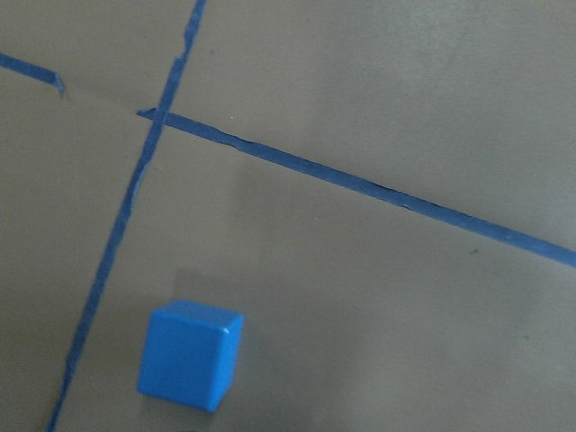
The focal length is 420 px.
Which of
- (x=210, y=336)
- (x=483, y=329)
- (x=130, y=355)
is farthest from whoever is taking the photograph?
(x=130, y=355)

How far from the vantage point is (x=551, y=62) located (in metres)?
0.310

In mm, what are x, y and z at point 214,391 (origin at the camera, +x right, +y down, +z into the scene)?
(-47, 112, 263)

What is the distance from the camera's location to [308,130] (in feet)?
1.050

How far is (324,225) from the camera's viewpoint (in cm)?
31.6

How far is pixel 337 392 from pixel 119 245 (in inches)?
7.98

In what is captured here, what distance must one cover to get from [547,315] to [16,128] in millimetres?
438

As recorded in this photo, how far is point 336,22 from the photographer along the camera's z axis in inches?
12.76

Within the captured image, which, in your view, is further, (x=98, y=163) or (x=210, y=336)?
(x=98, y=163)

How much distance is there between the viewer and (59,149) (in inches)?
13.23

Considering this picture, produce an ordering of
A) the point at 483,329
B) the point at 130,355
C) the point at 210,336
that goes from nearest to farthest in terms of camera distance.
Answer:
the point at 210,336 < the point at 483,329 < the point at 130,355

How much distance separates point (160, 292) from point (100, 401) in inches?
3.88

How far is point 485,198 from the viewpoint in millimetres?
307

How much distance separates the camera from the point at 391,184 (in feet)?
1.025

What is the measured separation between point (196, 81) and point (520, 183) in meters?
0.259

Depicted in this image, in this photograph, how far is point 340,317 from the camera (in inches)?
12.28

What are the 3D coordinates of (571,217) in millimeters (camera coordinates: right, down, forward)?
(207, 2, 302)

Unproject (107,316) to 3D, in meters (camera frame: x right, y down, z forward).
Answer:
(-0.142, 0.080, 0.326)

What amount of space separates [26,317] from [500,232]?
1.226 ft

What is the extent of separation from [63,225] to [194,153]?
121 mm

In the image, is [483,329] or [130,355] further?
[130,355]

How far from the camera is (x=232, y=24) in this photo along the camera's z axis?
33.0cm

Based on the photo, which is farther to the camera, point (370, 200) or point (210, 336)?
point (370, 200)
